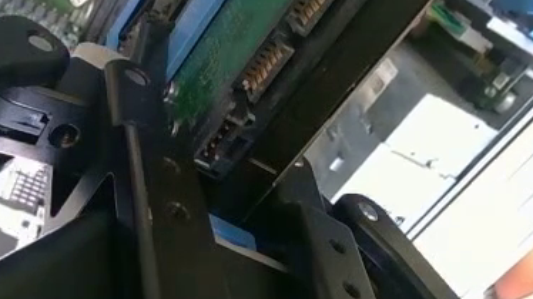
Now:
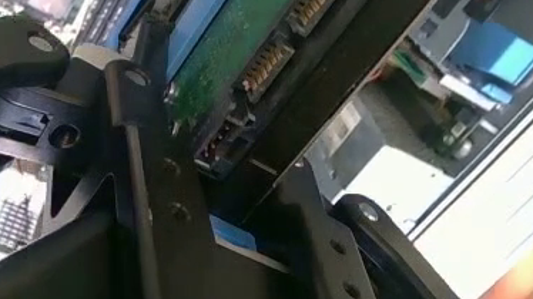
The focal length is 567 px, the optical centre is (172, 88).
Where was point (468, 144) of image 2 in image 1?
[510, 96]
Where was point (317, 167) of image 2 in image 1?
[349, 126]
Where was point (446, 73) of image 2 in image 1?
[493, 16]
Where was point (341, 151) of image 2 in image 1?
[377, 106]
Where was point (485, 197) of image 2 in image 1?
[527, 154]
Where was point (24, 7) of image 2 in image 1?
out of view
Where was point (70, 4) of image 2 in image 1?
out of view
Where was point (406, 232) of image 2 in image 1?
[446, 190]
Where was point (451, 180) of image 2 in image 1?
[495, 132]
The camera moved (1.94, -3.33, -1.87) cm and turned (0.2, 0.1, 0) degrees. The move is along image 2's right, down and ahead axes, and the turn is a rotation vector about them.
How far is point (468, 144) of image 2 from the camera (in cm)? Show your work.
Same point in image 1: (510, 96)
Lens distortion: small
Without the rotation = (510, 96) rotated by (-0.2, -0.1, 0) degrees = (509, 98)
Parallax in y = 98 - 144 = -46 px
Pixels from centre = 98 - 88 = 10 px
Depth = (focal length * move down - pixels from centre * move ahead) / parallax = (567 * (-3.33) - 10 * (-1.87)) / (-46) = (-1888.11 - (-18.7)) / (-46) = -1869.41 / (-46) = 40.6 cm
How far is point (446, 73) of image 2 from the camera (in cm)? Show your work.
Same point in image 1: (493, 16)
Lens distortion: small
Without the rotation = (493, 16) rotated by (-0.2, -0.1, 0) degrees = (492, 18)
Parallax in y = 18 - 73 = -55 px
Pixels from centre = 18 - 88 = -70 px
Depth = (focal length * move down - pixels from centre * move ahead) / parallax = (567 * (-3.33) - (-70) * (-1.87)) / (-55) = (-1888.11 - 130.9) / (-55) = -2019.01 / (-55) = 36.7 cm
